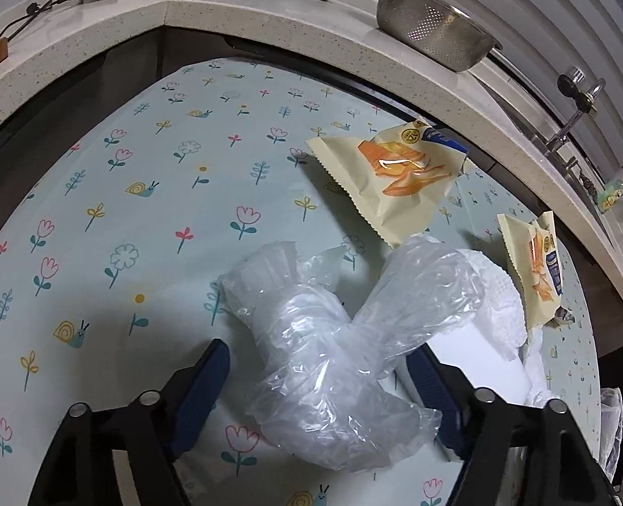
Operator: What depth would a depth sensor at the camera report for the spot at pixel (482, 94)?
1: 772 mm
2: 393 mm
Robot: 2
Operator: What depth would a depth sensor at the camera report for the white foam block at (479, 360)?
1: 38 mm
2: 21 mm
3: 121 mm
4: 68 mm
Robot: 3
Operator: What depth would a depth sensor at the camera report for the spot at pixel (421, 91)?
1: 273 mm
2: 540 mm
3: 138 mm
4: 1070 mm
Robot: 1
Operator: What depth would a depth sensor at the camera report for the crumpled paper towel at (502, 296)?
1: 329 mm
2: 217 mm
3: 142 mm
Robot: 3
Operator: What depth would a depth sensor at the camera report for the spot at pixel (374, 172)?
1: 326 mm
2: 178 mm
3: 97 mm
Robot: 2
